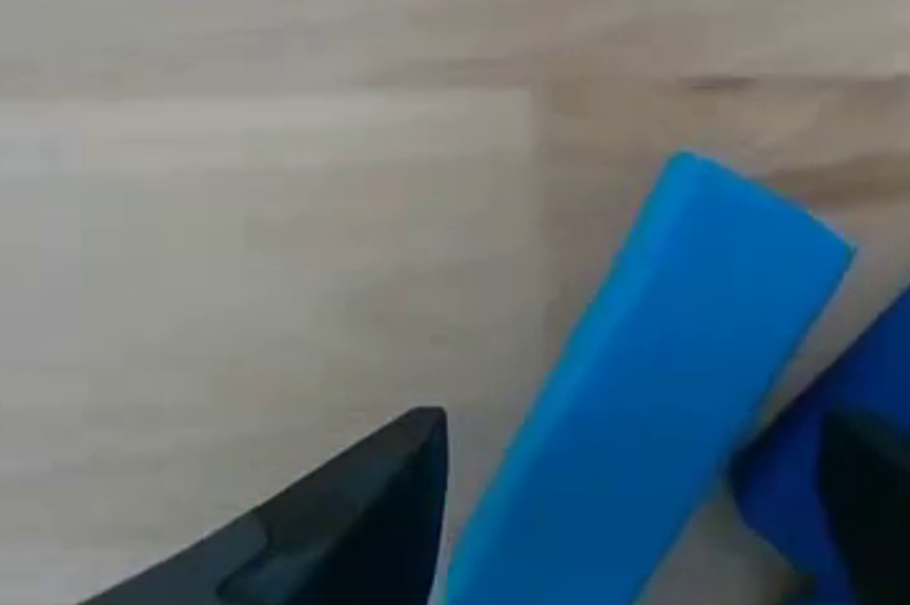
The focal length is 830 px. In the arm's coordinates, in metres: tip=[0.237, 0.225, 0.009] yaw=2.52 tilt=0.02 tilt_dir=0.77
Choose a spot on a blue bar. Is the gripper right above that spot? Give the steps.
Blue bar: pixel (634, 441)
Going straight down, the gripper lands at: (652, 442)
Error right in the picture ≈ -0.003 m
Error up in the picture ≈ 0.002 m
Picture right, in the arm's axes = (cos(yaw), sin(yaw)) = (cos(2.52), sin(2.52)) = (-0.813, 0.582)
Picture up, in the arm's axes = (-sin(yaw), cos(yaw)) = (-0.582, -0.813)
Move = error right × picture right + error up × picture up = -0.003 × (-0.813, 0.582) + 0.002 × (-0.582, -0.813) = (0.001, -0.003) m
Target = tip + move = (0.237, 0.225) + (0.001, -0.003) = (0.238, 0.222) m
Distance to move = √(0.001² + (-0.003)²) = 0.003 m
Lined up (within 0.02 m)? 0.003 < 0.02, so yes
